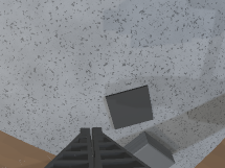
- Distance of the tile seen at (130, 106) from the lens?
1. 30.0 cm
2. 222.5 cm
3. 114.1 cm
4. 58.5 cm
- 1
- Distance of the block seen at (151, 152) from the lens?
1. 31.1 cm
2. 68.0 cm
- 1
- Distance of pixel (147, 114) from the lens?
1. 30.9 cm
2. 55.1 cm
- 1
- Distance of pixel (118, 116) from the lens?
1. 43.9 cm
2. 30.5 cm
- 2
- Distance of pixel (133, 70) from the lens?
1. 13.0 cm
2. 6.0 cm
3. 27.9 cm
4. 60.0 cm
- 3
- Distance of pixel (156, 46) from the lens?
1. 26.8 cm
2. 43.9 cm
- 1
